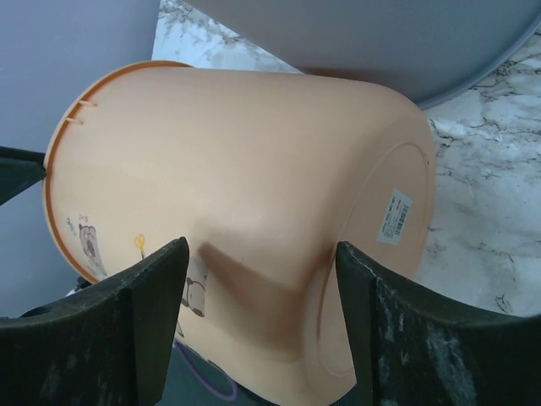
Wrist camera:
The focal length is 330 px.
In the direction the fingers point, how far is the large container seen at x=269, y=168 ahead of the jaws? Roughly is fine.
1 in
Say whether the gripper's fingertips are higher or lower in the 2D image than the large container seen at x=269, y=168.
lower
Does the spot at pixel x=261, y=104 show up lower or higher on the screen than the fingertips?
higher
